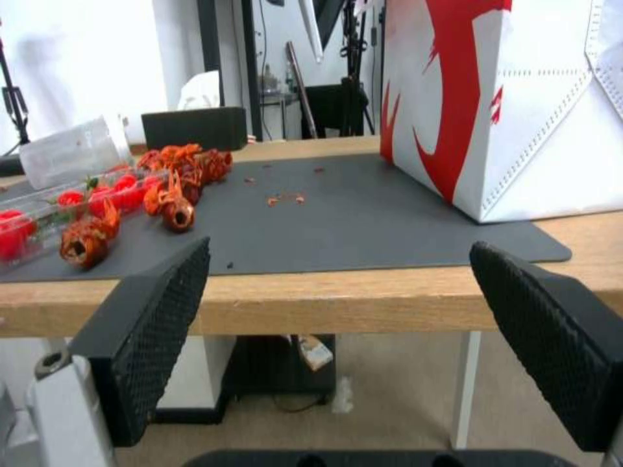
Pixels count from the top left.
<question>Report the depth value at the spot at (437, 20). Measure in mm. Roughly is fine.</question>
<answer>The spot at (437, 20) has a depth from the camera of 307mm.</answer>
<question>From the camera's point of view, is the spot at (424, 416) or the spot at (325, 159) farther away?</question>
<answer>Of the spot at (325, 159) and the spot at (424, 416), the one with the larger depth is the spot at (424, 416).</answer>
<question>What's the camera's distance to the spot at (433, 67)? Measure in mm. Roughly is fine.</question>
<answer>The photo places the spot at (433, 67) at a depth of 320mm.</answer>
